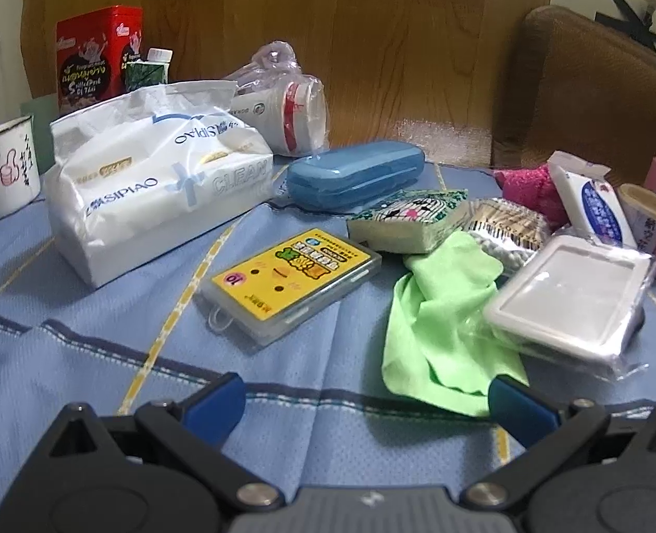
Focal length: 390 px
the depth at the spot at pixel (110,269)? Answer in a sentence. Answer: It's roughly 199 mm from the lens.
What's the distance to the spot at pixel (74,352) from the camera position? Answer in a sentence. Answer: It's roughly 157 mm from the lens.
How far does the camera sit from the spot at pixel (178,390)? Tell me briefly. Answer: Estimated at 150 mm.
